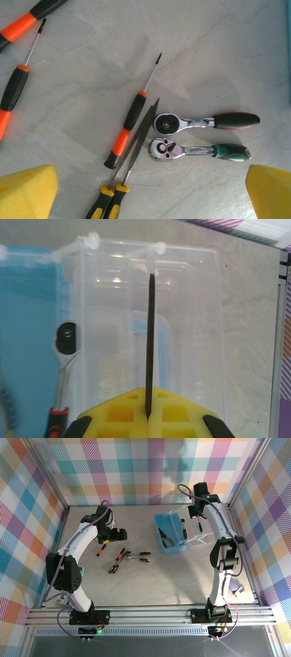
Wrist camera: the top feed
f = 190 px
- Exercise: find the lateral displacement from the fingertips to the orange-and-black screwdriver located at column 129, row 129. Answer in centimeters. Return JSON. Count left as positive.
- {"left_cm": 2.5}
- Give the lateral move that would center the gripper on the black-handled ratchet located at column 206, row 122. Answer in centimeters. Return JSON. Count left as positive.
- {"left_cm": -7.2}
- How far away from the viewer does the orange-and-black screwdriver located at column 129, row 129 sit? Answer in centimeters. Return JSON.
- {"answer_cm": 21.7}
